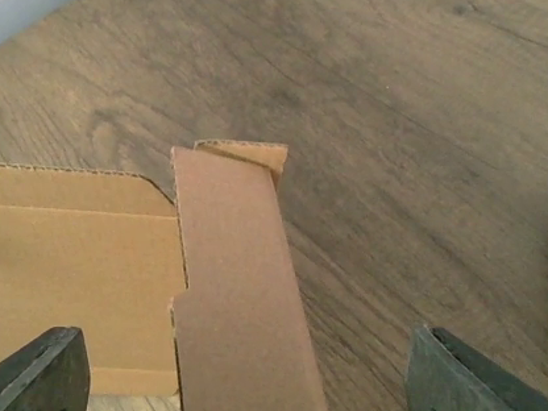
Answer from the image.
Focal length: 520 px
Operator: Suppose a half-photo thumbnail must exclude the part of the paper box at [1, 254]. Which half, right or left, should it show? Return JSON.
Robot: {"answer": "right"}
Operator: Which side of centre, left or right, is the only one the part of the paper box at [1, 254] is present in? Return JSON.
Robot: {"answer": "left"}
